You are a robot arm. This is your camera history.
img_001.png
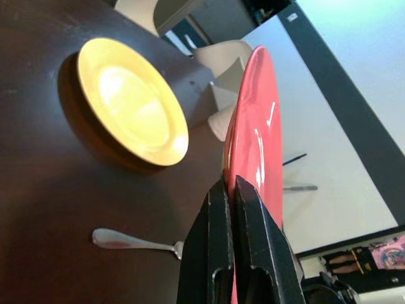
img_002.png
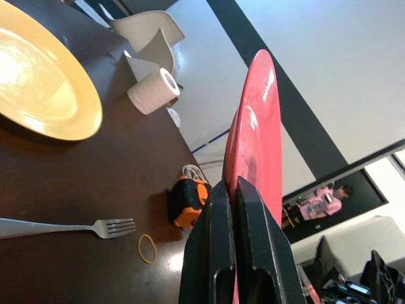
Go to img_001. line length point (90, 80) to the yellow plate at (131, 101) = 8.0 cm
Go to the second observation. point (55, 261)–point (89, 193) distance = 9.9 cm
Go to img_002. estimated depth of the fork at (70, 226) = 27.2 cm
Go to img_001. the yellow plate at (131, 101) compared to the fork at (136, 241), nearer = the fork
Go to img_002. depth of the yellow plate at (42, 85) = 34.5 cm
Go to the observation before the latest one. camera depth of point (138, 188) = 32.1 cm
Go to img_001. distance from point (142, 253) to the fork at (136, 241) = 1.5 cm
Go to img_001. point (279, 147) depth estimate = 24.0 cm
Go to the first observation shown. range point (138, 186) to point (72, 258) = 11.8 cm
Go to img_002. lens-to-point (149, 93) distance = 58.6 cm
